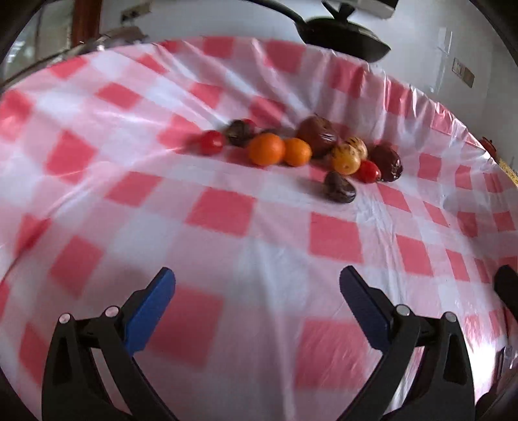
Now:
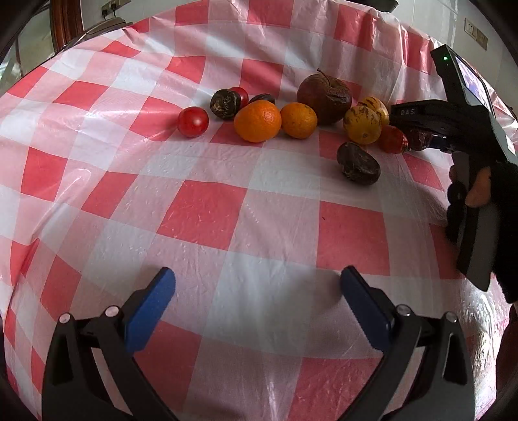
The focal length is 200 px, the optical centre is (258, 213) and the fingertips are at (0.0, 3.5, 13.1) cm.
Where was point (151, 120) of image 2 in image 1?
[174, 134]
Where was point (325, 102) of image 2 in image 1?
[318, 140]
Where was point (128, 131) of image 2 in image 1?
[154, 139]
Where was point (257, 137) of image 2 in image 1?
[264, 162]
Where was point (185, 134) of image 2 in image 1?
[204, 151]
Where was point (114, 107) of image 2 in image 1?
[144, 115]
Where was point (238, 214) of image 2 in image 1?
[250, 215]
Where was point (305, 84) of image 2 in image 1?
[304, 124]
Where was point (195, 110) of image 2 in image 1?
[215, 133]
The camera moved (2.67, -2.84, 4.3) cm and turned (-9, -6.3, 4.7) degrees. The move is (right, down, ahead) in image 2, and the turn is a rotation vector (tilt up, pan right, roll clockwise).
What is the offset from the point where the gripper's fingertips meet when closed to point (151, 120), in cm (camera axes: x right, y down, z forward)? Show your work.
In image 1: (174, 134)
Lens distortion: too large to triangulate
Depth by eye ≈ 19.3 cm
Right of the camera ≈ -12.6 cm
Down from the camera ≈ -10.9 cm
Offset = (right, down, depth) - fingertips = (-12.6, -10.9, 19.3) - (0.0, 3.5, 13.1) = (-12.6, -14.4, 6.2) cm
Would closing now pinch that exact spot? no
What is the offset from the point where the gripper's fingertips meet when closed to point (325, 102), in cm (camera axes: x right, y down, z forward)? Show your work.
In image 1: (318, 140)
Lens distortion: too large to triangulate
Depth by eye ≈ 18.5 cm
Right of the camera ≈ 7.4 cm
Down from the camera ≈ -12.1 cm
Offset = (right, down, depth) - fingertips = (7.4, -12.1, 18.5) - (0.0, 3.5, 13.1) = (7.4, -15.6, 5.4) cm
Would closing now pinch that exact spot? no
